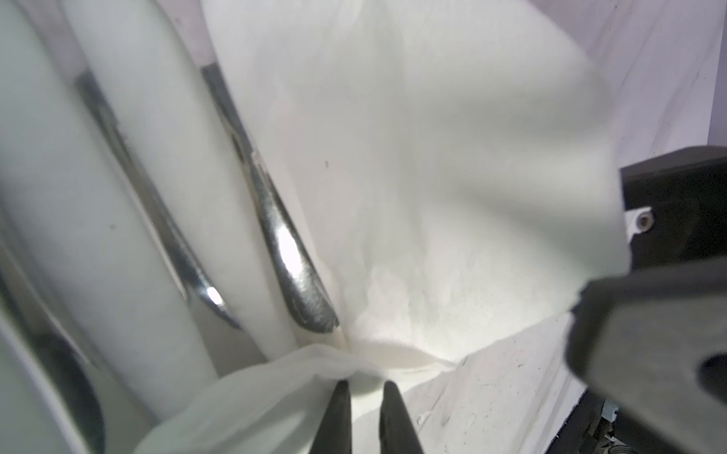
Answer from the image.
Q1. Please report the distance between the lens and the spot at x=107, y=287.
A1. around 68 mm

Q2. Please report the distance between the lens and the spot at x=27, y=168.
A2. around 58 mm

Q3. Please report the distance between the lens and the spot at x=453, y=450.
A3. around 160 mm

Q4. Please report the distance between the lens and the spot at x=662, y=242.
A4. around 96 mm

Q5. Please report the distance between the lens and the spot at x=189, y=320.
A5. around 78 mm

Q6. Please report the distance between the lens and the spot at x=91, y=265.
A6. around 65 mm

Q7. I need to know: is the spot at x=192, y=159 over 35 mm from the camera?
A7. yes

